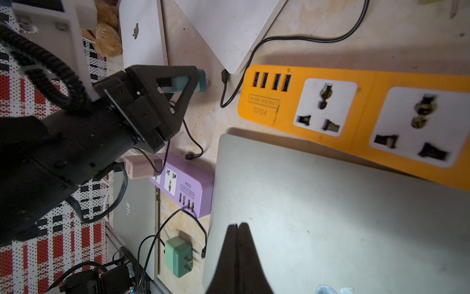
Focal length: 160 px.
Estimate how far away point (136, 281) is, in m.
0.412
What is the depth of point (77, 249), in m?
0.606
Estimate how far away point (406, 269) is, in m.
0.104
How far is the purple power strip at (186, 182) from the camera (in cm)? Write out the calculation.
Physical span ≈ 5.8 cm
Opposite edges: (175, 201), (197, 167)
Apparent span = √((197 − 175)² + (201 − 167)²) = 40 px
Distance = focal length × physical span ÷ apparent span = 160 × 5.8 ÷ 40 = 23.2 cm
